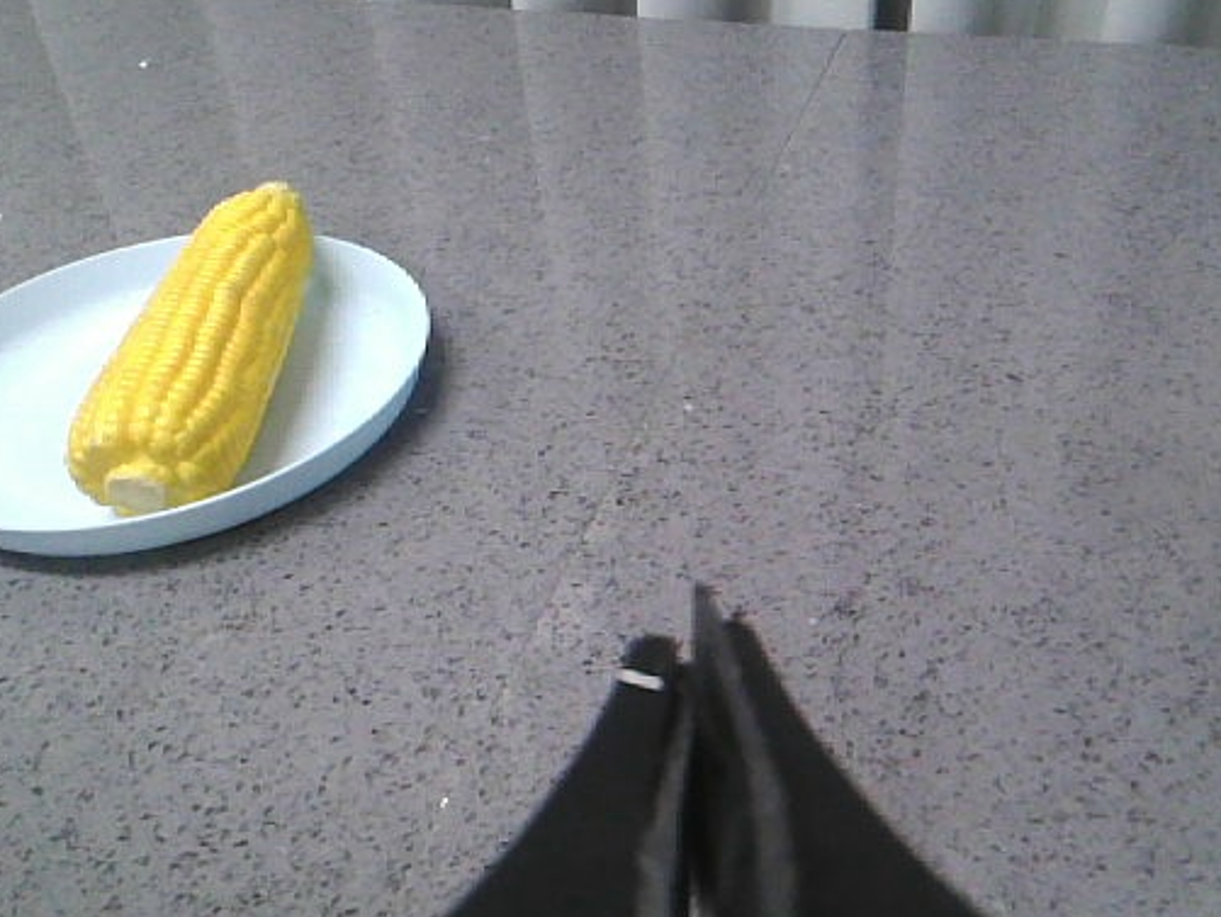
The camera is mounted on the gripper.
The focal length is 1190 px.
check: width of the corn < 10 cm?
yes
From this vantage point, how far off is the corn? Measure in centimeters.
Roughly 36.0 cm from the viewpoint.
